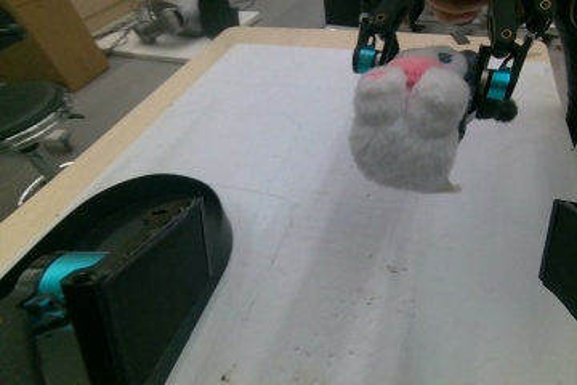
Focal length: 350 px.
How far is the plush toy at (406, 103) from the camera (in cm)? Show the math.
True span ≈ 4.7 cm
Edges: (366, 72), (457, 143)
Span in the image = √((457 - 366)² + (143 - 72)²) = 115 px
Depth = focal length · true span / span in the image = 350 · 4.7 / 115 = 14.3 cm
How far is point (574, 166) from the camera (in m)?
0.351
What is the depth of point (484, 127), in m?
0.401
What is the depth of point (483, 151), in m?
0.374
